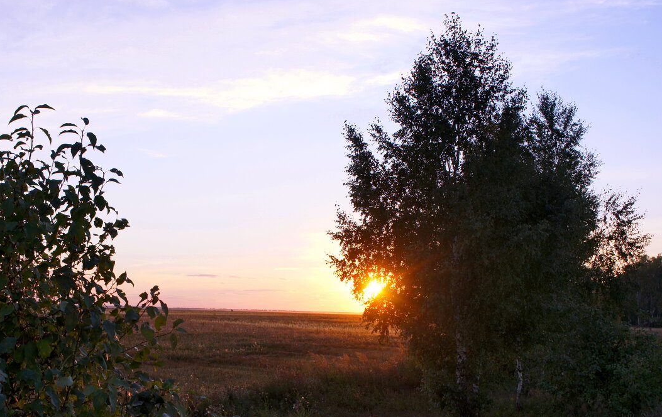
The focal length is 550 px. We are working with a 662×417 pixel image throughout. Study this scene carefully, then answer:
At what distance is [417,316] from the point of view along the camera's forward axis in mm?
18956

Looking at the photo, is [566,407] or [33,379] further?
[566,407]

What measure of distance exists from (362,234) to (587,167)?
16503 mm

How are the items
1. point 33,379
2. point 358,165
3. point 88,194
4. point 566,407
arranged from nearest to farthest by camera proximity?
point 33,379
point 88,194
point 566,407
point 358,165

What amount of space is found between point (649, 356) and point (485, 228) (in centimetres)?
586

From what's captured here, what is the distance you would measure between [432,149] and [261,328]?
153ft

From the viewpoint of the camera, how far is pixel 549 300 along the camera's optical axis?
18.3 meters

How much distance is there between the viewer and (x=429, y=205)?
1859 centimetres

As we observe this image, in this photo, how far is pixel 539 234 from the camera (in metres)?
17.0

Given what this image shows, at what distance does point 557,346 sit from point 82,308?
17972 mm

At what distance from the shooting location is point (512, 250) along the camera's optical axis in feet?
55.4

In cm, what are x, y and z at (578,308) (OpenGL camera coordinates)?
(814, -327, -1784)

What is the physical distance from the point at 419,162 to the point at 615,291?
57.5 ft

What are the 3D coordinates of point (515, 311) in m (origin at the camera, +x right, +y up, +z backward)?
(5.82, -3.25, -17.15)

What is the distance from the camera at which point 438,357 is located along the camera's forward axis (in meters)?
19.3

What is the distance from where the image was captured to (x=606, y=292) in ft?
98.7

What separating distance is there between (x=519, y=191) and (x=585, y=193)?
1100 centimetres

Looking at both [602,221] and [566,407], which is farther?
[602,221]

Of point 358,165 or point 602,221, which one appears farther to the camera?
point 602,221

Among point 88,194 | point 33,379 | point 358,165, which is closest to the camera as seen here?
point 33,379

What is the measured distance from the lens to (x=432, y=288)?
18.0 meters

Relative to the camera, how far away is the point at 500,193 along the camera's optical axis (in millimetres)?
17297

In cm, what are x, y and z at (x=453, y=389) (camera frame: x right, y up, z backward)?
(409, -601, -1813)
